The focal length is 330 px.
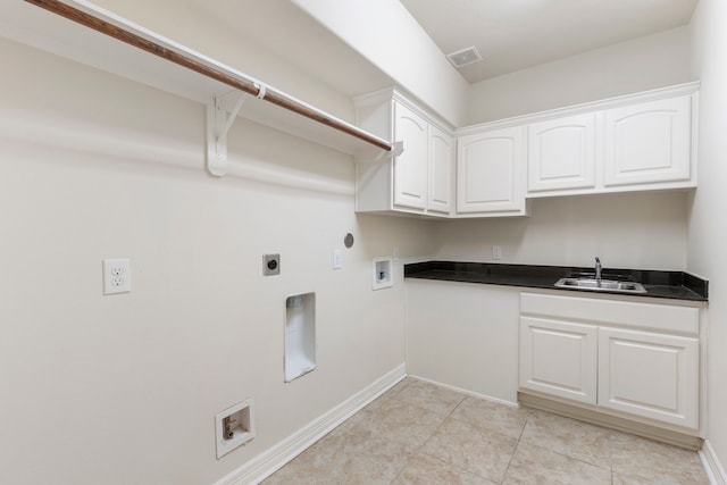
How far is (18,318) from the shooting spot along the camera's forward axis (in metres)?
1.02

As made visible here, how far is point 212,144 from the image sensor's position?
1477 mm

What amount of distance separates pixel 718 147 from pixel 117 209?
2729 mm

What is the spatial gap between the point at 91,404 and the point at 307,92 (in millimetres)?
1748

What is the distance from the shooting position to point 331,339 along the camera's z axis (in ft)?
7.06

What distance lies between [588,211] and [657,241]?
0.48 m

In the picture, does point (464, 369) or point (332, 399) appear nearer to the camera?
point (332, 399)

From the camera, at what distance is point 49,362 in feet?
3.52

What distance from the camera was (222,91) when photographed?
137cm

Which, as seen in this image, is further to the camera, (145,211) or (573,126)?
(573,126)

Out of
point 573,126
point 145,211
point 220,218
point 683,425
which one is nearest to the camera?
point 145,211

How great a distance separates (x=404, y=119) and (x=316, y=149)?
0.67 m

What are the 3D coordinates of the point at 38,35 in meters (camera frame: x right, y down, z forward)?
(-0.99, -0.63, 1.01)

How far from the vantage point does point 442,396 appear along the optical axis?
2557 millimetres

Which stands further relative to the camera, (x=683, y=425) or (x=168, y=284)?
(x=683, y=425)

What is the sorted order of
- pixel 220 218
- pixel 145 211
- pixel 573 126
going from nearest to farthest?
1. pixel 145 211
2. pixel 220 218
3. pixel 573 126

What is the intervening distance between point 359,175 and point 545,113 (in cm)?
149

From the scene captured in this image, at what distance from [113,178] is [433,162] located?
2051mm

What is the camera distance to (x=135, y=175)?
1.25m

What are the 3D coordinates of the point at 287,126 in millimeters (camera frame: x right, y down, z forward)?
(-404, -619, 1775)

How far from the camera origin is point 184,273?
4.61ft

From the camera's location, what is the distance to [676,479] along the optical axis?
1673mm

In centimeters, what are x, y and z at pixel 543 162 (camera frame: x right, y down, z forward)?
(136, -60, 250)
